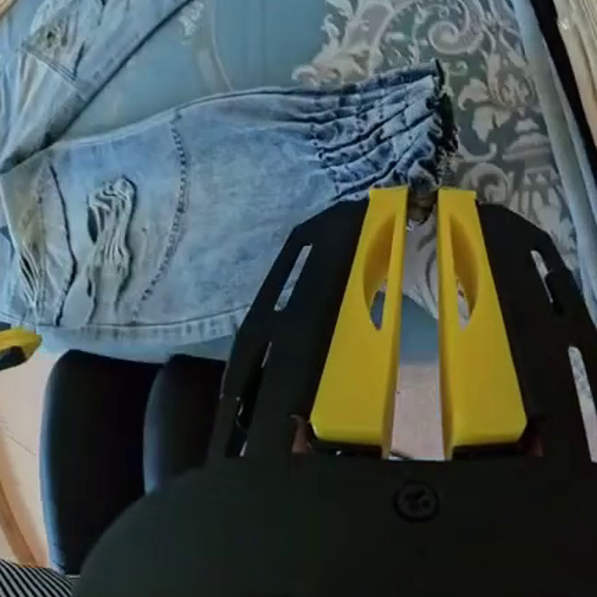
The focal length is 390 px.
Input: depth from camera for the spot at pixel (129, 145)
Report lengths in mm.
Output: 456 mm.
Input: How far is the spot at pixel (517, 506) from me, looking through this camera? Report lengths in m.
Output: 0.05 m.
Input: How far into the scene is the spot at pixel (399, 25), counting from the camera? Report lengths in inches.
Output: 11 in.
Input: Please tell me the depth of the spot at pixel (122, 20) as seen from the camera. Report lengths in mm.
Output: 501 mm.
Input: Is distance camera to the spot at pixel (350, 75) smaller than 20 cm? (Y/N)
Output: N.
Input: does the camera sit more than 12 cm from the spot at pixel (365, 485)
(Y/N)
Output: N.
